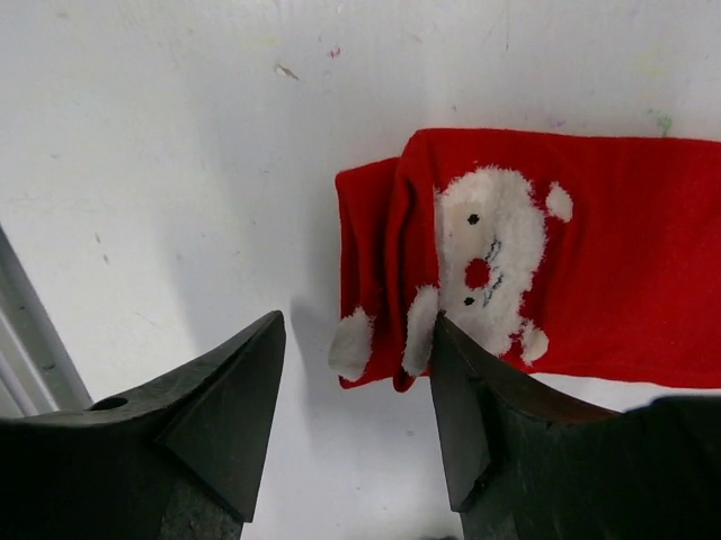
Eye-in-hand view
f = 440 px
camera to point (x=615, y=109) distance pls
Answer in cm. 12.2
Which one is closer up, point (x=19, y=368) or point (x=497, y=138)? point (x=497, y=138)
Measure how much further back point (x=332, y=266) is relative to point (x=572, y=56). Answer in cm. 3.4
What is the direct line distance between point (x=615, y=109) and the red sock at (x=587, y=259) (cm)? 4.3
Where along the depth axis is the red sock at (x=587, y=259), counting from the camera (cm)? 13.4
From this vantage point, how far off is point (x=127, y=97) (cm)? 12.8
